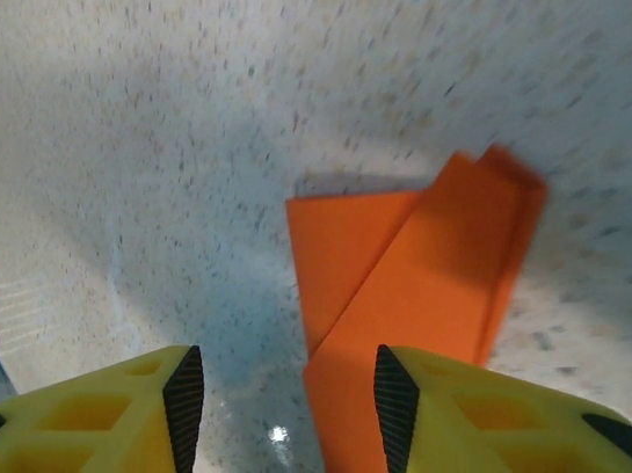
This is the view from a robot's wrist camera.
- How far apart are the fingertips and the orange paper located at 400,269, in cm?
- about 5.0 centimetres
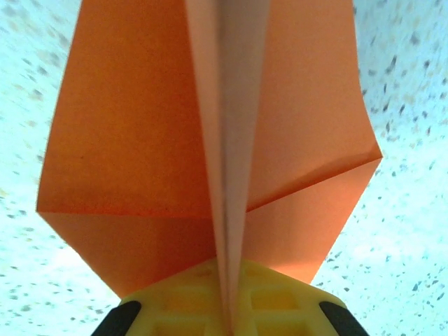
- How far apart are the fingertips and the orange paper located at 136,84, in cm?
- about 6.7 centimetres
